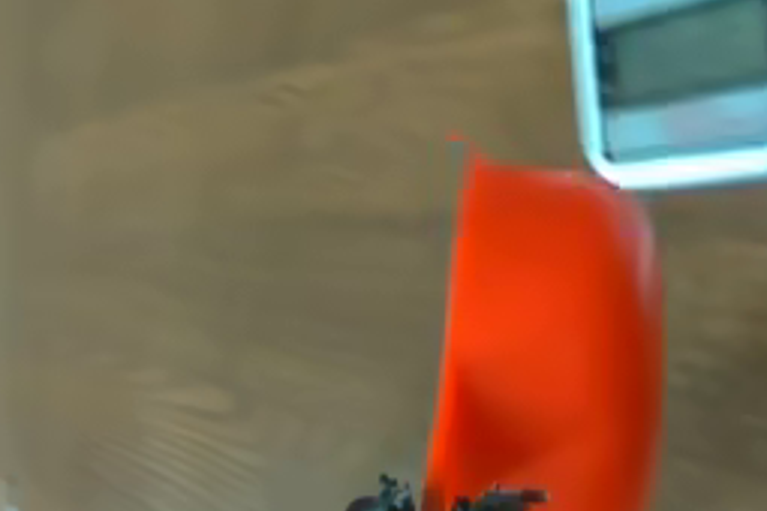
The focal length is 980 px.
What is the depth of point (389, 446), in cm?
38.2
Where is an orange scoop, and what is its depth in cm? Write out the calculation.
Location: (551, 356)
Endpoints: (446, 356), (661, 384)
Size in the image = sqrt((661 - 446)^2 + (384 - 356)^2) = 217 px
Actual size: about 3.0 cm
Depth = focal length * actual size / size in the image = 980 * 3.0 / 217 = 13.5 cm
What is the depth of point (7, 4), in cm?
86.8
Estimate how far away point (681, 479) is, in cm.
26.7
